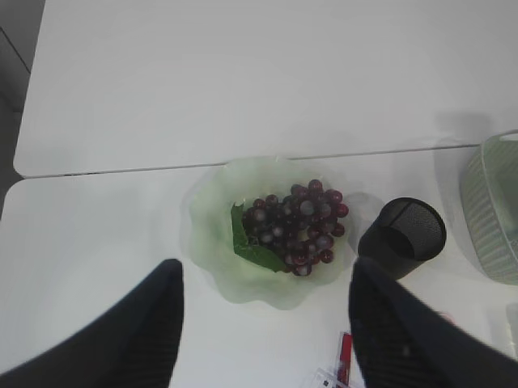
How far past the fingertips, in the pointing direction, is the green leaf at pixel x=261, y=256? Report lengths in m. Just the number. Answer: 0.354
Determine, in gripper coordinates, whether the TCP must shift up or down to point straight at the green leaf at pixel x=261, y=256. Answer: down
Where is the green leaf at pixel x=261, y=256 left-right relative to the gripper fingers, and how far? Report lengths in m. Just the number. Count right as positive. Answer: -0.002
